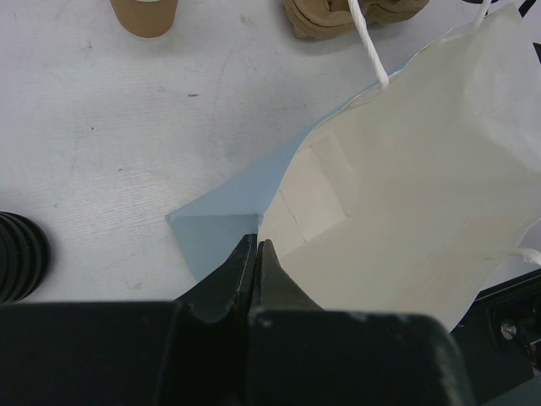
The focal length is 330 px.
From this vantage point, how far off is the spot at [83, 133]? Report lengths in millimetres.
362mm
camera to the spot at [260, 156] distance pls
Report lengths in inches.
16.5in
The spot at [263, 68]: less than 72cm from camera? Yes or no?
Yes
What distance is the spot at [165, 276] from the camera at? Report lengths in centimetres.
37.1cm
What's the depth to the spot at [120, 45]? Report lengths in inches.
15.1in
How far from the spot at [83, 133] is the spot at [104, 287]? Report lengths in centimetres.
16.9cm
